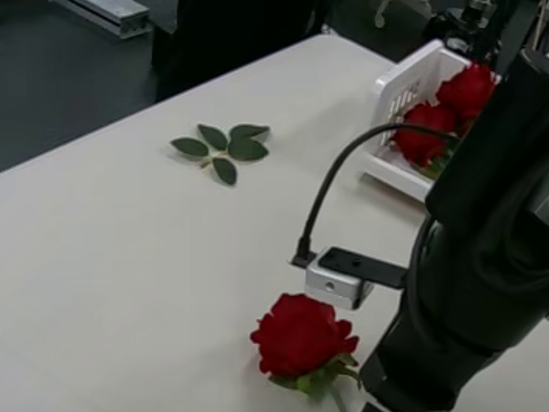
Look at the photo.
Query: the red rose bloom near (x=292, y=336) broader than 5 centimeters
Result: Yes
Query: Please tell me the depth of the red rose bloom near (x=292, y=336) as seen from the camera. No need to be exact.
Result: 49 centimeters
